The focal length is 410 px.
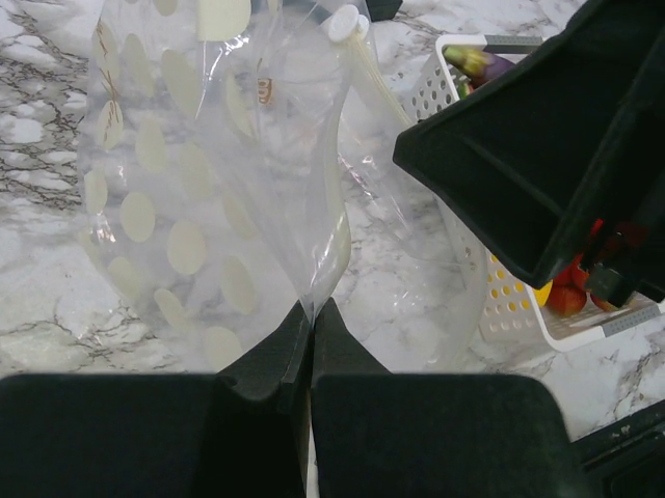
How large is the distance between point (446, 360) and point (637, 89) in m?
0.324

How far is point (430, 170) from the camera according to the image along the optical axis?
0.488ft

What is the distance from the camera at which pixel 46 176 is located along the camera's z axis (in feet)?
0.991

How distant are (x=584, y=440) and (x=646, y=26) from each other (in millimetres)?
439

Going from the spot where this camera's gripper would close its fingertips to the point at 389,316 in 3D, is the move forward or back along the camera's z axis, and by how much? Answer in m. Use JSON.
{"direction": "forward", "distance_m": 0.218}

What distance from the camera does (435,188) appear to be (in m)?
0.148

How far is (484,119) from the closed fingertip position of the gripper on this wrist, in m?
0.084

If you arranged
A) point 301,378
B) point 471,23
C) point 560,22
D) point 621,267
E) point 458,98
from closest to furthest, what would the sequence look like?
point 301,378
point 621,267
point 458,98
point 471,23
point 560,22

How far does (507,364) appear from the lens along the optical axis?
0.397 m

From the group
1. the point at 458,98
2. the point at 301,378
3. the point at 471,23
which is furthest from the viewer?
the point at 471,23

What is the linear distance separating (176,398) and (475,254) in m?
0.374

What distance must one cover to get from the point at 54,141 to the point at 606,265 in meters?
0.365

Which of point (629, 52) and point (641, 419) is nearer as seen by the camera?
point (629, 52)

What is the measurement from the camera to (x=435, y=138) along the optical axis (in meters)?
0.142

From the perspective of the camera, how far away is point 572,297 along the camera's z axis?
0.395m

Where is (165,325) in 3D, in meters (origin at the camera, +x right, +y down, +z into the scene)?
(-0.127, 0.053, 0.303)

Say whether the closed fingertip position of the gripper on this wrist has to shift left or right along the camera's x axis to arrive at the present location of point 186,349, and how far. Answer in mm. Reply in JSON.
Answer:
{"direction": "left", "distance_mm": 105}

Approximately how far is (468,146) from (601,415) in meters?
0.423

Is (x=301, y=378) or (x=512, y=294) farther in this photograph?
(x=512, y=294)

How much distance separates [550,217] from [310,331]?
76 mm

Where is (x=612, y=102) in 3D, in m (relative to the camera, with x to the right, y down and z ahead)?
(0.066, -0.037, 0.097)

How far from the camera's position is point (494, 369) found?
390mm

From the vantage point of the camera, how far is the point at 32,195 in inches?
11.64

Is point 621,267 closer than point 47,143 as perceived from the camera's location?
Yes

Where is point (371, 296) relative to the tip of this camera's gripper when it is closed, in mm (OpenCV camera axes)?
(39, 19, 218)

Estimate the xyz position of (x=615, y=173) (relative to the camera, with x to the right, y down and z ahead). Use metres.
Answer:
(0.066, -0.019, 0.095)

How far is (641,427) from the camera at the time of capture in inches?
17.06
